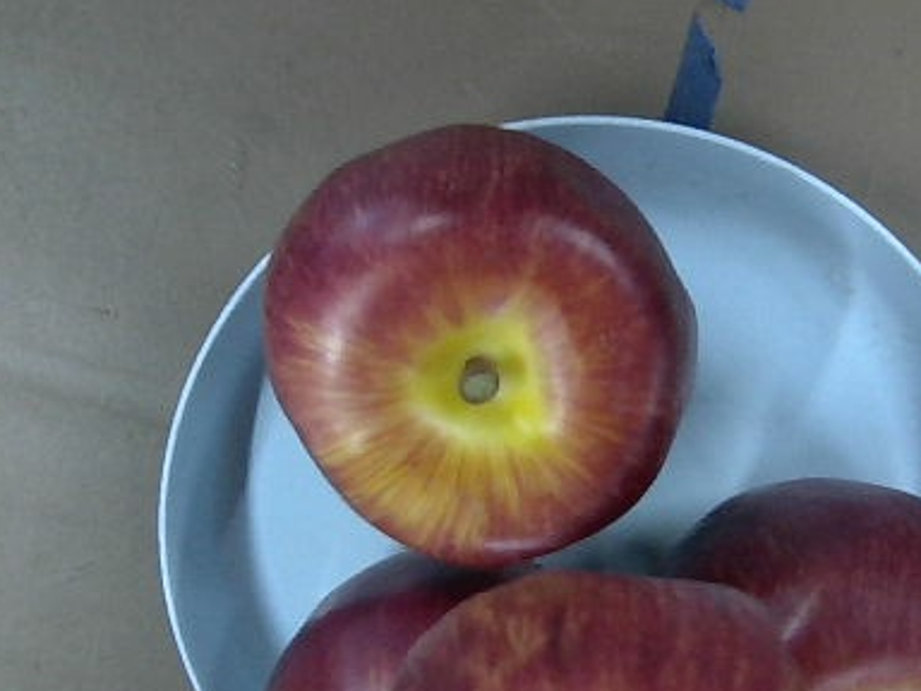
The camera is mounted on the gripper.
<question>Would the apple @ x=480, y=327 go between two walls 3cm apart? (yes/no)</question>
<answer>No.</answer>
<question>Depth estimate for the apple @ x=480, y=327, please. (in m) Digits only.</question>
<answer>0.179</answer>
